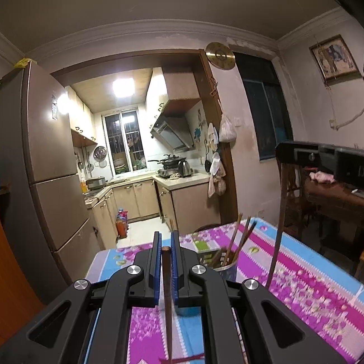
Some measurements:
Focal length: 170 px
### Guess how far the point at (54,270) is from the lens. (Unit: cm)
63.1 cm

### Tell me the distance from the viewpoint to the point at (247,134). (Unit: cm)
160.3 cm

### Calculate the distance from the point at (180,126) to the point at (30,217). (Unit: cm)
212.0 cm

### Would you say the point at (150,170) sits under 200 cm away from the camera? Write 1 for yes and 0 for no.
0

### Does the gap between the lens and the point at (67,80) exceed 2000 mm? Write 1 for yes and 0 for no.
0

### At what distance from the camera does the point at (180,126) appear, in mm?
2342 mm

